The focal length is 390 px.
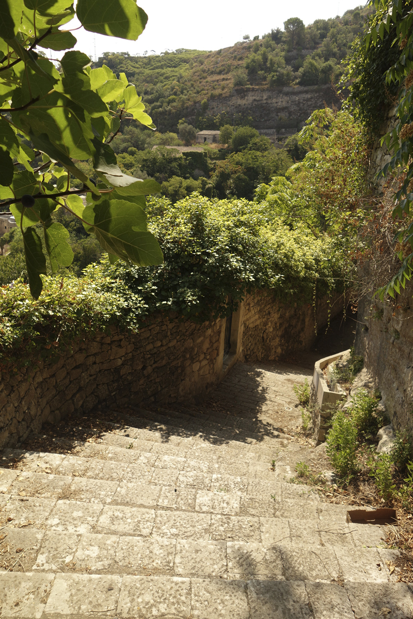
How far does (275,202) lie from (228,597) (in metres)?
12.9

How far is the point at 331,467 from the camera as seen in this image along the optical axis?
378cm

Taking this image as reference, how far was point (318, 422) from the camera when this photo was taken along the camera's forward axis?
507cm

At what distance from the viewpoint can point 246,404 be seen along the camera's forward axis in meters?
6.56

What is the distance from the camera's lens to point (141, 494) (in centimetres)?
279

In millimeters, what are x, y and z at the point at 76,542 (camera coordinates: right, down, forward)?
(-724, 1294, 2152)

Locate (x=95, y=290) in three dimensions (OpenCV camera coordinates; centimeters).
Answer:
(-138, -23, 480)

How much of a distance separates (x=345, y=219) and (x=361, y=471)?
3.79 metres

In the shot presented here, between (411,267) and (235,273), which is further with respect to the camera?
(235,273)

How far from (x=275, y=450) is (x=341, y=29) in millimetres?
96958

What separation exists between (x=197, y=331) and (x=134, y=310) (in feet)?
5.44

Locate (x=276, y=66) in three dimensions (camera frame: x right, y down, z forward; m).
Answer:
(13.64, -47.47, 75.62)

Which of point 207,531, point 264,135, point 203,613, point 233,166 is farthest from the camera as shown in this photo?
point 264,135

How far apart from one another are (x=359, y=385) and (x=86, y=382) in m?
3.38

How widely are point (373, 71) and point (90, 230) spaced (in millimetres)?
5815

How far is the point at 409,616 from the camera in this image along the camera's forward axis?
175 centimetres

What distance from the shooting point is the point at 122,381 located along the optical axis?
5.02m

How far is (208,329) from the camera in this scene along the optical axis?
659 cm

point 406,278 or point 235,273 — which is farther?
point 235,273

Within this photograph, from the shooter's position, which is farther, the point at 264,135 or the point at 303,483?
the point at 264,135

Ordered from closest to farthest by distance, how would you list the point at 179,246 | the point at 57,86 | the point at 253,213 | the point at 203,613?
the point at 57,86
the point at 203,613
the point at 179,246
the point at 253,213

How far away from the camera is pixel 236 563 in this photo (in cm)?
214

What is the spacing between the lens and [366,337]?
542 centimetres
